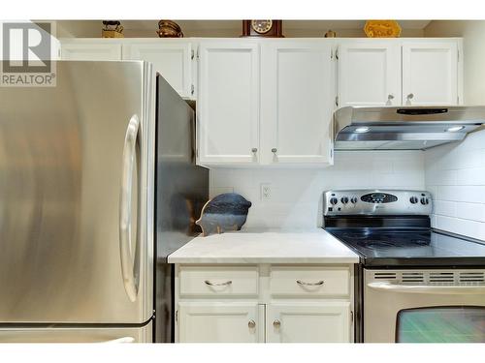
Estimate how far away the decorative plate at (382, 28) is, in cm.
174.6
